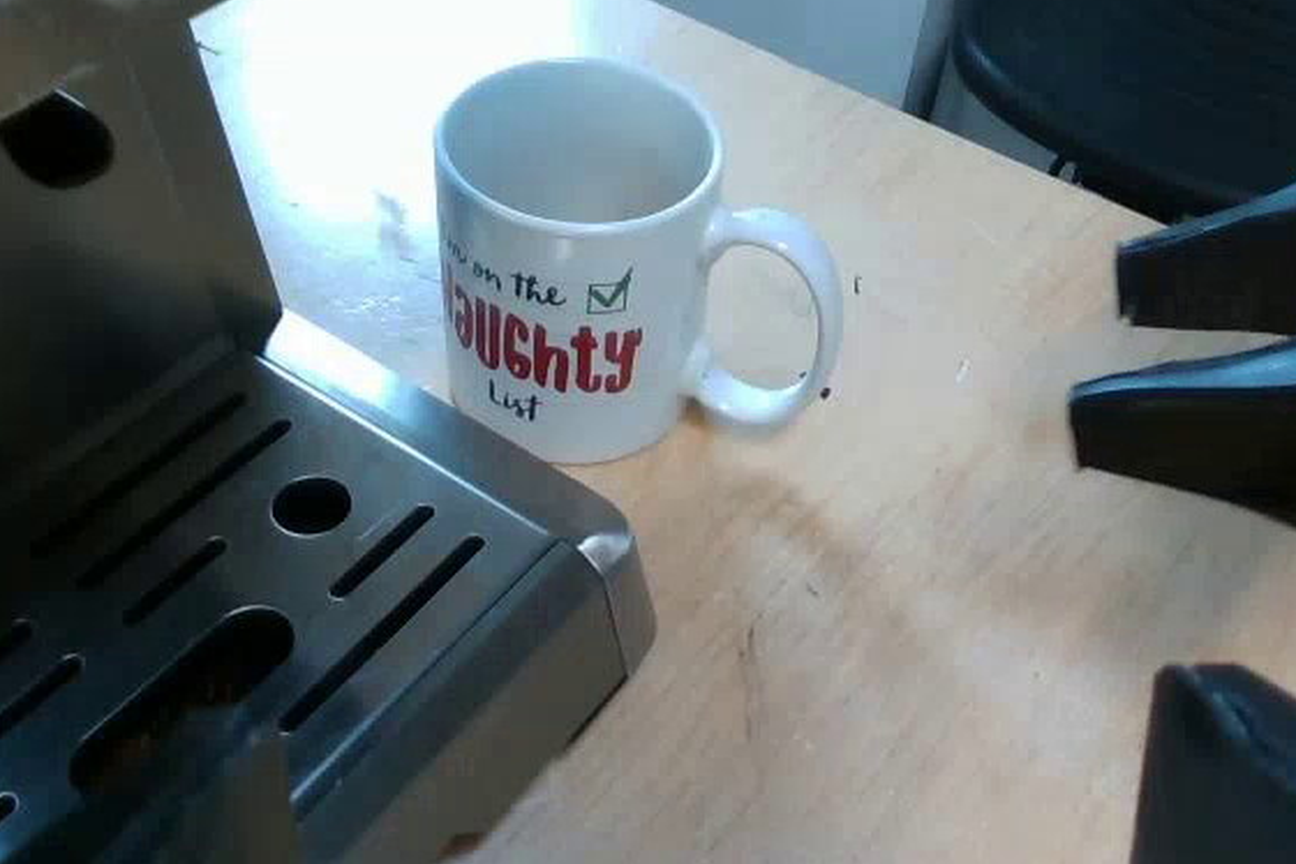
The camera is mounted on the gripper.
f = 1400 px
gripper aperture needed for the white mug (mm)? Something like 108 millimeters.
Say the depth of the machine. [mm] It's 328 millimeters away.
